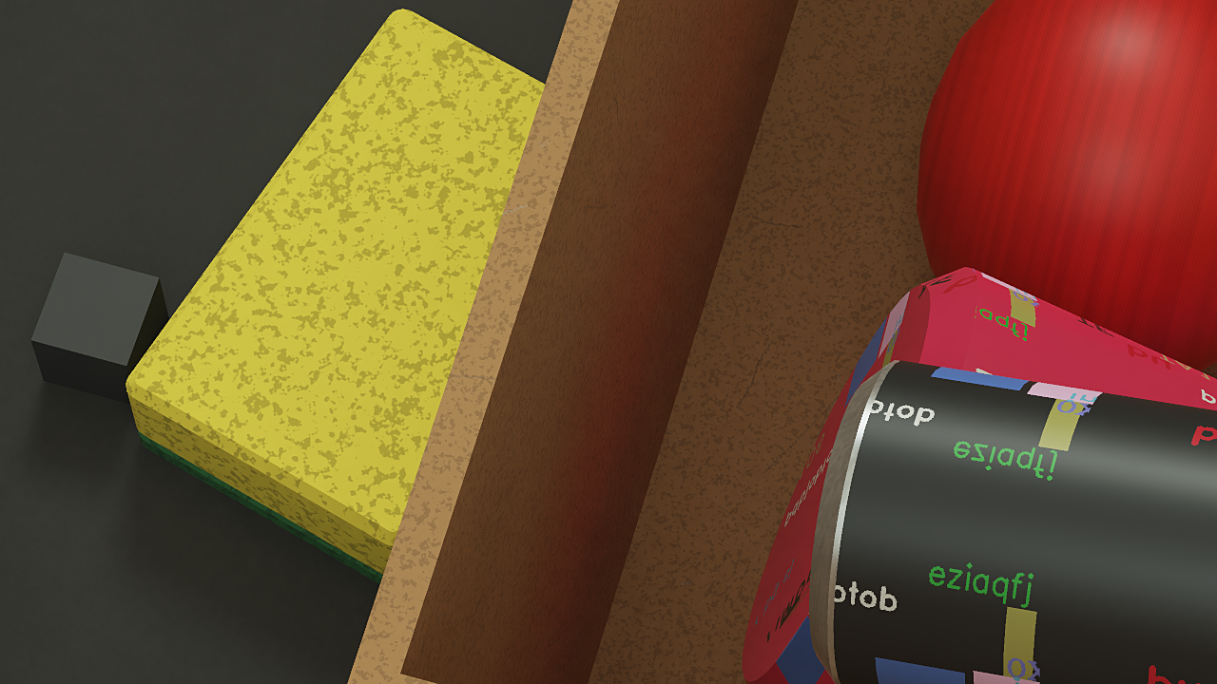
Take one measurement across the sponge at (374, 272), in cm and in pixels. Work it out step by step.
Physical span ≈ 10.0 cm
Edge pixels: (241, 502), (499, 60)
Apparent span = √((499 - 241)² + (502 - 60)²) = 512 px
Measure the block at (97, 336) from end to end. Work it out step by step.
Physical span ≈ 2.6 cm
Edge pixels: (83, 390), (117, 266)
Apparent span = √((117 - 83)² + (390 - 266)²) = 129 px
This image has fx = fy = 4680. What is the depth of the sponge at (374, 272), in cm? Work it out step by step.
Distance from the camera = focal length · physical span / apparent span = 4680 · 10.0 / 512 = 91.4 cm
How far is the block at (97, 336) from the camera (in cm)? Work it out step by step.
Distance from the camera = focal length · physical span / apparent span = 4680 · 2.6 / 129 = 94.3 cm
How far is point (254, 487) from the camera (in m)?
0.894
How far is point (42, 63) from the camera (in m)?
0.949
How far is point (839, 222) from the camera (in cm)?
92.9
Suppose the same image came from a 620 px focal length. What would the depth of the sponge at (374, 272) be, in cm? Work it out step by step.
Distance from the camera = focal length · physical span / apparent span = 620 · 10.0 / 512 = 12.1 cm
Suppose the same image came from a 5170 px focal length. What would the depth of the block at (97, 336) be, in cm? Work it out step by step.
Distance from the camera = focal length · physical span / apparent span = 5170 · 2.6 / 129 = 104.2 cm
